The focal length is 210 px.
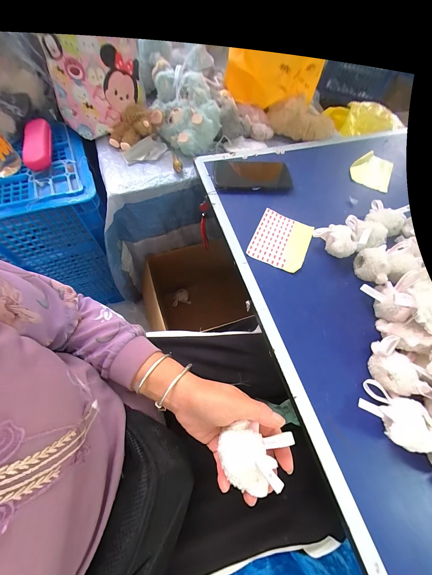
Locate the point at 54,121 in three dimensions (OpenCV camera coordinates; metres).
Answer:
(-0.377, -0.388, 0.502)

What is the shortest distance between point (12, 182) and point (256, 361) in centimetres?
61.2

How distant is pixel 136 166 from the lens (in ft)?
1.598

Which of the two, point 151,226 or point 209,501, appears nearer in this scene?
point 209,501

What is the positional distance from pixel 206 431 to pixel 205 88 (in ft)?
2.339

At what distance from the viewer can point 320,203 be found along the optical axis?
434 millimetres

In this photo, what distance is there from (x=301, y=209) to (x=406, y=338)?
285mm

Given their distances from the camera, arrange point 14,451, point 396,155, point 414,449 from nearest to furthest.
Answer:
point 14,451, point 414,449, point 396,155

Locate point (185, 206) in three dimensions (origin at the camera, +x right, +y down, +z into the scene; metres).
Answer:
(-0.077, -0.206, 0.547)

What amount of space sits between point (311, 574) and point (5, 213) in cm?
108.8

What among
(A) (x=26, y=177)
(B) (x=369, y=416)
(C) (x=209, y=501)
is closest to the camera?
(B) (x=369, y=416)

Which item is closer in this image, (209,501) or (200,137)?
(209,501)

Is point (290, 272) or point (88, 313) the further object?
point (290, 272)

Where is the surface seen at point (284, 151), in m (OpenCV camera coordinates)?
(0.167, -0.330, 0.521)

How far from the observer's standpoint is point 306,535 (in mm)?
303

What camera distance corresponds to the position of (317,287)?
1.191ft

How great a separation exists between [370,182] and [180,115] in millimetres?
473

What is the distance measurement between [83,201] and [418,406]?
64.1 cm

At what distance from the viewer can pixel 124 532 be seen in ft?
0.719

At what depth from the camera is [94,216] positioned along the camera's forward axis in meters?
0.492

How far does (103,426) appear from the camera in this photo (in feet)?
0.844

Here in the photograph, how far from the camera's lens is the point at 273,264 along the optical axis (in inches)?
14.94

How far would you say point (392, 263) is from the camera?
354mm
